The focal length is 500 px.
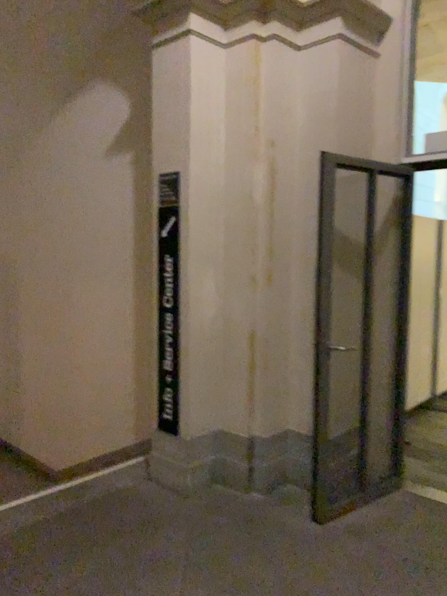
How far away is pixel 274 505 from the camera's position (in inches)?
123

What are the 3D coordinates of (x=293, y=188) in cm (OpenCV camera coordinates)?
(44, -69, 320)

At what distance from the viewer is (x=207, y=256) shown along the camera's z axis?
129 inches

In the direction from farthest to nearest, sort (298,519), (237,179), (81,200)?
(81,200), (237,179), (298,519)

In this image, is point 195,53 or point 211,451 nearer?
point 195,53

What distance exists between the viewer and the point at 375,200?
3348 millimetres

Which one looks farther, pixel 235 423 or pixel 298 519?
pixel 235 423

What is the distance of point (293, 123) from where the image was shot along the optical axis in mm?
3176

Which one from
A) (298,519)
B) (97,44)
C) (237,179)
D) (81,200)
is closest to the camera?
(298,519)

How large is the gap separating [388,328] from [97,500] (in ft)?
7.28

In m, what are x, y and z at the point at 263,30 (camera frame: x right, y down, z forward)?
(0.24, -1.65, 3.10)

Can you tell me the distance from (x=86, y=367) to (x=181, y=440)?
1662mm

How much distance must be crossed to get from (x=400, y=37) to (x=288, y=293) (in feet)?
6.00

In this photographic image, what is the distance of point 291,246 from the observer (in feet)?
10.6

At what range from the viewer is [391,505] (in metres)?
3.12

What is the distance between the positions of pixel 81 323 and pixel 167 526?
2263 millimetres

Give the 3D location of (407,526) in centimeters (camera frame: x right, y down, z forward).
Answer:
(106, 133, 290)

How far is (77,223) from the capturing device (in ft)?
15.0

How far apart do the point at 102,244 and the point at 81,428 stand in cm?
174

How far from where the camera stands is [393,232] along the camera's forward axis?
3.38 metres

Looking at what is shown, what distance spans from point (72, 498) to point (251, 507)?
1.14m

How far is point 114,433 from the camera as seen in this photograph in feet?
14.6

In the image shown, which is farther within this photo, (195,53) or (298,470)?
(298,470)
